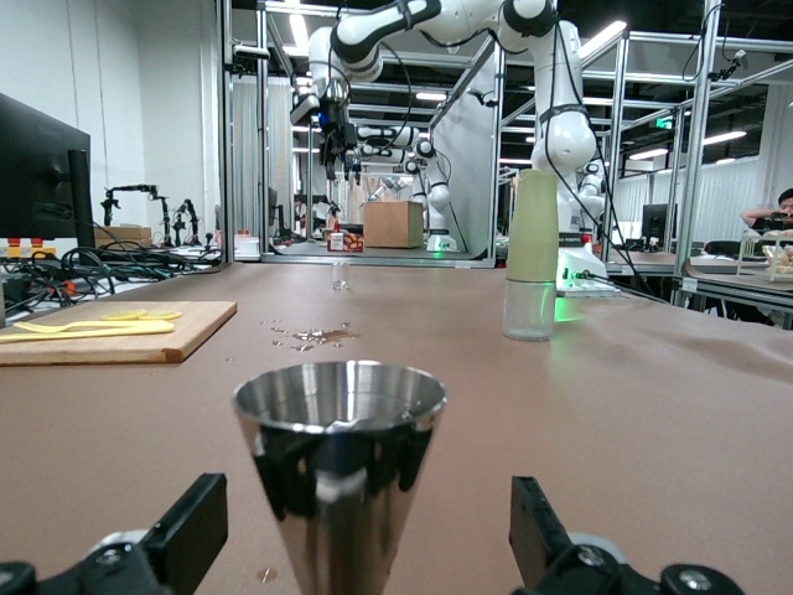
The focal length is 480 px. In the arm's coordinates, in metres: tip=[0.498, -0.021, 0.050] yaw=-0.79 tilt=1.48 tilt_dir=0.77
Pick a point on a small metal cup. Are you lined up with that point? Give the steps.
Small metal cup: pixel (340, 461)
Where the gripper would land if lowered vertically: below the image
Offset right in the image ≈ -0.006 m
Offset up in the image ≈ -0.032 m (as if seen from straight overhead; perspective puts the point's pixel above the landing spot)
Image right, in the arm's axes = (cos(yaw), sin(yaw)) = (cos(-0.79), sin(-0.79)) = (0.704, -0.710)
Image up, in the arm's axes = (-sin(yaw), cos(yaw)) = (0.710, 0.704)
Move = offset right × image right + offset up × image up = -0.006 × (0.704, -0.710) + (-0.032) × (0.710, 0.704) = (-0.027, -0.018) m
New position = tip + move = (0.498, -0.021) + (-0.027, -0.018) = (0.471, -0.039) m
Distance to move = √((-0.027)² + (-0.018)²) = 0.032 m
Lined up (within 0.02 m)? 0.032 ≥ 0.02, so no
